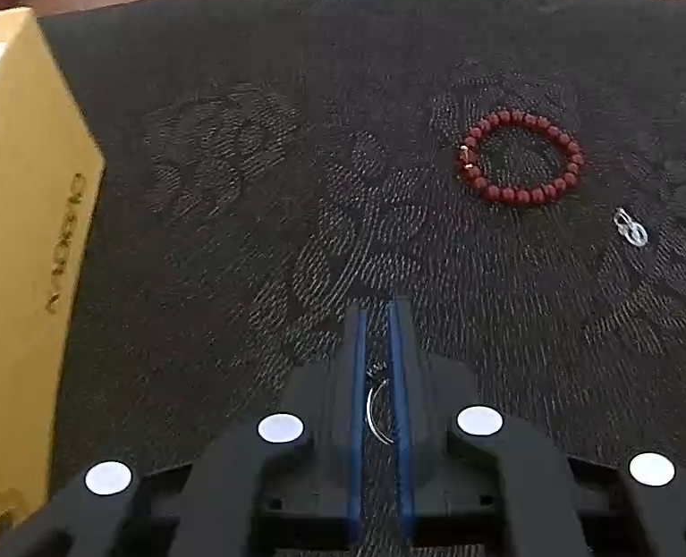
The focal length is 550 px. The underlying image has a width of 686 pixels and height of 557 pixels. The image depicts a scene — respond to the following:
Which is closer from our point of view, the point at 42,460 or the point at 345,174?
the point at 42,460

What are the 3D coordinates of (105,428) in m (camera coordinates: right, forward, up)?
(-0.103, 0.219, -0.069)

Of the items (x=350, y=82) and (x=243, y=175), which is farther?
(x=350, y=82)

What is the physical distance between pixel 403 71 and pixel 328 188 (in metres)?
0.095

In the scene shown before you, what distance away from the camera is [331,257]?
0.254m

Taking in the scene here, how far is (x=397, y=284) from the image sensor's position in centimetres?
24.7

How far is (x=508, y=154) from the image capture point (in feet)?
0.914

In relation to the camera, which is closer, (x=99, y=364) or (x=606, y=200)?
(x=99, y=364)

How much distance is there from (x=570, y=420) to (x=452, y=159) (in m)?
0.145

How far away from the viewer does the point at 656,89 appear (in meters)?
0.300

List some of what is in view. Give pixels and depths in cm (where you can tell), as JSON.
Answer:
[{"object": "small ring", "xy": [377, 411]}, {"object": "dark bench", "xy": [277, 183], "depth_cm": 27.4}]

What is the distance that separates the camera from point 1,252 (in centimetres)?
18.0

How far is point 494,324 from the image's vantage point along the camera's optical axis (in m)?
0.237

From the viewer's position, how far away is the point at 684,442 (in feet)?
0.673

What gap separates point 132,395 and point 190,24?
0.822 feet

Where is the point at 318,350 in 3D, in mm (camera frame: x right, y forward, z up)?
(-10, 234, -31)

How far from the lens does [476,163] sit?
0.271m

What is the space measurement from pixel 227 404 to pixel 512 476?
0.561ft
